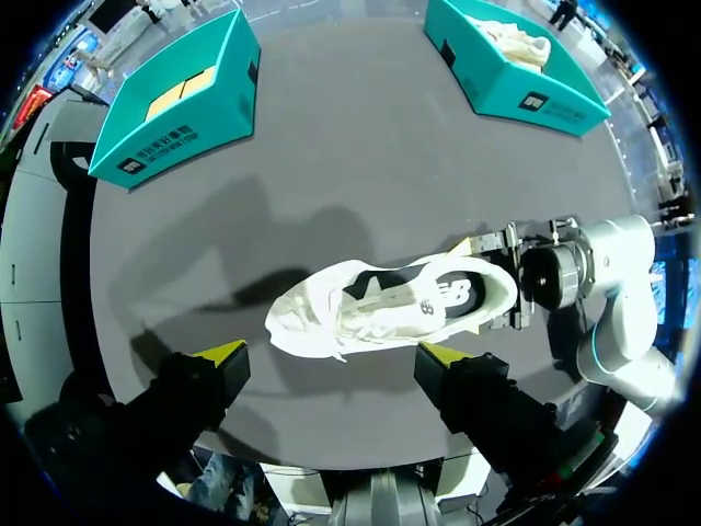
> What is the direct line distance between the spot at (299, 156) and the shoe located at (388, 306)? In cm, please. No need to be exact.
About 26 cm
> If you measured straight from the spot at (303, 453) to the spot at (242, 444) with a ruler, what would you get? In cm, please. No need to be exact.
About 13 cm
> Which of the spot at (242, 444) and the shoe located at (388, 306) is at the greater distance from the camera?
The spot at (242, 444)
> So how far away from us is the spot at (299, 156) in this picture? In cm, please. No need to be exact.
About 33 cm
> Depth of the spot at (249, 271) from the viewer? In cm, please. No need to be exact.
About 33 cm
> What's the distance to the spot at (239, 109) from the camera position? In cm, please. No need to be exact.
About 28 cm
